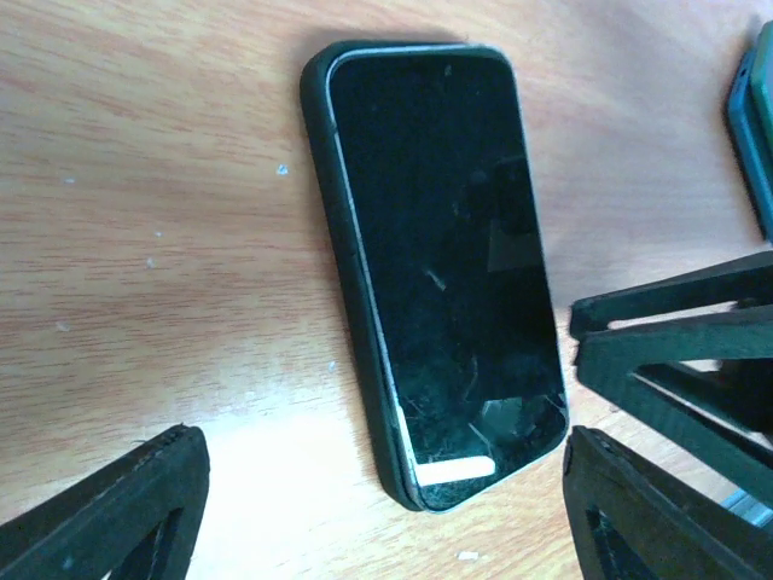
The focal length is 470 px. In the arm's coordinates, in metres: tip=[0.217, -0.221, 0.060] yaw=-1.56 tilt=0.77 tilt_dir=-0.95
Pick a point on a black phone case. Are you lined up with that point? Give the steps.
Black phone case: at (317, 145)
Where the gripper would land if it went straight down: (273, 396)
Gap right in the picture ~ 0.010 m
Gap up in the picture ~ 0.072 m
Picture right, in the arm's axes = (cos(yaw), sin(yaw)) = (cos(-1.56), sin(-1.56)) = (0.011, -1.000)
Picture up, in the arm's axes = (-sin(yaw), cos(yaw)) = (1.000, 0.011)
Move = gap right * picture right + gap up * picture up = 0.010 * (0.011, -1.000) + 0.072 * (1.000, 0.011) = (0.072, -0.009) m
Target = tip + move = (0.217, -0.221) + (0.072, -0.009) = (0.289, -0.230) m
Length of the move = sqrt(0.072**2 + (-0.009)**2) = 0.073 m
Lined up (within 0.02 m)? 0.073 >= 0.02, so no
